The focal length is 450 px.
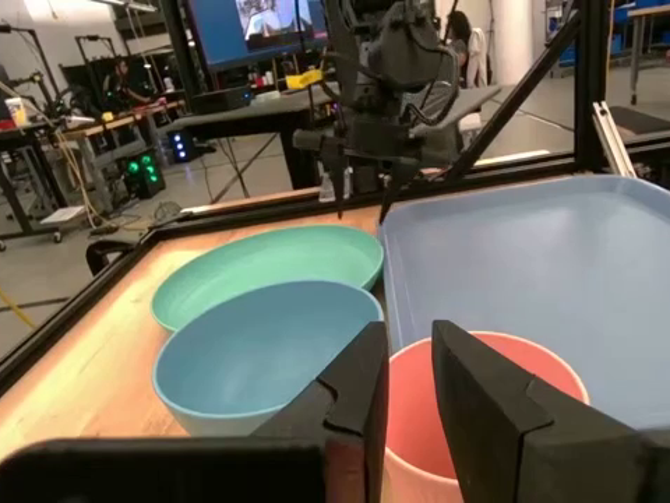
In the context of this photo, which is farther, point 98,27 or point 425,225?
point 98,27

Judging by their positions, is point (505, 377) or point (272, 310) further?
point (272, 310)

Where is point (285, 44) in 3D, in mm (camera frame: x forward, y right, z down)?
(1435, -154, -651)

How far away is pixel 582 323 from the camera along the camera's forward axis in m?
0.357

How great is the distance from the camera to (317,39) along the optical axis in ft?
5.058

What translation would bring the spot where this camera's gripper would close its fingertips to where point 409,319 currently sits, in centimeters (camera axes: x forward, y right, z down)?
(30.0, 5.1, 4.1)

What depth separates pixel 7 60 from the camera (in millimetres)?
4306

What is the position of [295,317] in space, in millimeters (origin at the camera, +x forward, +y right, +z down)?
(391, -34, 57)

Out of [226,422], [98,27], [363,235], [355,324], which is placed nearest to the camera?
[226,422]

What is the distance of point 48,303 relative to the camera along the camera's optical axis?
2.812 metres

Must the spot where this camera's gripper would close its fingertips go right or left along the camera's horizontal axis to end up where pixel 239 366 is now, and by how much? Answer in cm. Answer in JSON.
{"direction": "left", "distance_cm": 9.5}

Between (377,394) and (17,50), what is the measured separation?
5.496m

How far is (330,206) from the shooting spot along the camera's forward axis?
75.1 cm

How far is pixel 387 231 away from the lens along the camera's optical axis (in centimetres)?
58.4

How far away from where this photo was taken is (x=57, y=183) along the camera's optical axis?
166.05 inches

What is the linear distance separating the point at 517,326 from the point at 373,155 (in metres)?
0.228

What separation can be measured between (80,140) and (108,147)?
366 mm

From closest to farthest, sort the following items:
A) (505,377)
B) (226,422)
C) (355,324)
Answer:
(505,377)
(226,422)
(355,324)

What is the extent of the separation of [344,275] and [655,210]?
0.381 metres

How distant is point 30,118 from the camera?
3730 millimetres

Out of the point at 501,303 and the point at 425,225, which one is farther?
the point at 425,225

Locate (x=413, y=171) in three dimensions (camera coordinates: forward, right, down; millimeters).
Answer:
(515, 91, -92)

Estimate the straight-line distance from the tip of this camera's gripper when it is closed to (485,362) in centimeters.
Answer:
3.1

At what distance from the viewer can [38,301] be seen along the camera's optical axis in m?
2.881

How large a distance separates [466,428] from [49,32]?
220.52 inches

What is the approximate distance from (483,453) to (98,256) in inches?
30.27

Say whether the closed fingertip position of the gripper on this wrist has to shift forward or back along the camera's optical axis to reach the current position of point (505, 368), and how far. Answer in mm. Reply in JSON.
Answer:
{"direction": "back", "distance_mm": 32}
